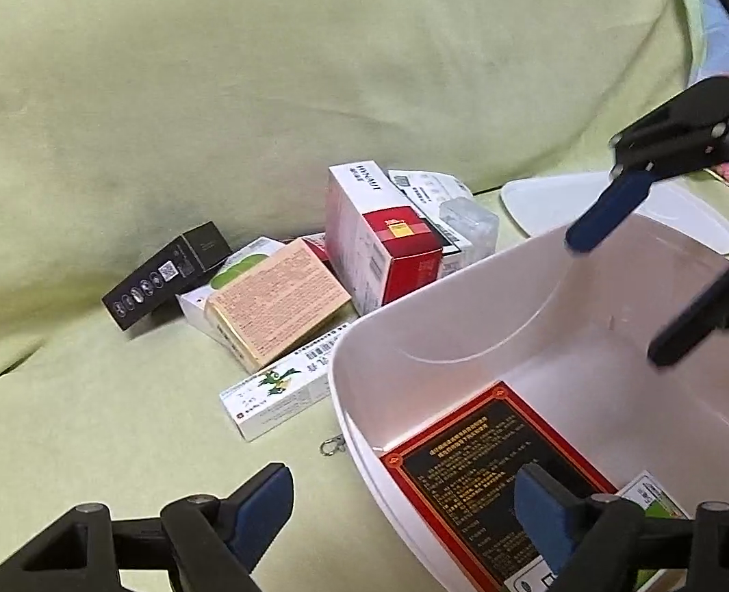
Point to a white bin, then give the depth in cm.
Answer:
(543,317), 38.0 cm

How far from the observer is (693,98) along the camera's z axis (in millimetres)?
214

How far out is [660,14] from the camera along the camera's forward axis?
577 mm

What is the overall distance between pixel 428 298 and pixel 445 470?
0.111m

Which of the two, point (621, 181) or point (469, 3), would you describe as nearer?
point (621, 181)

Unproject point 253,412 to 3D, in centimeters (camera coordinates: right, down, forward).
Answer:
(-8.3, 8.5, 37.0)

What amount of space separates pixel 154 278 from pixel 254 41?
249 mm

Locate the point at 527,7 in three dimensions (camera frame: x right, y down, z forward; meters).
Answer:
(0.182, -0.347, 0.517)

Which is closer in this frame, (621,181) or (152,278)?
(621,181)

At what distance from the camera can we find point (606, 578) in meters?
0.064

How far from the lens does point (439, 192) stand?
576 mm

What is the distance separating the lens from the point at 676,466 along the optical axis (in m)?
0.299

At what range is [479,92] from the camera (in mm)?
559

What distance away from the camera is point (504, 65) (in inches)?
21.59

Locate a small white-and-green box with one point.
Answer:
(654,497)

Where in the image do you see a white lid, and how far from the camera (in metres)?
[548,195], 0.619 metres

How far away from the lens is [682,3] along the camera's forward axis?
1.855 feet

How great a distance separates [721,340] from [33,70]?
2.103ft

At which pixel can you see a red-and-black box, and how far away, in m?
(472, 456), 0.318 m

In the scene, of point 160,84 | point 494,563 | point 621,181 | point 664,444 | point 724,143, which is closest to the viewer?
point 724,143

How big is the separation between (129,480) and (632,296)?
44.5cm
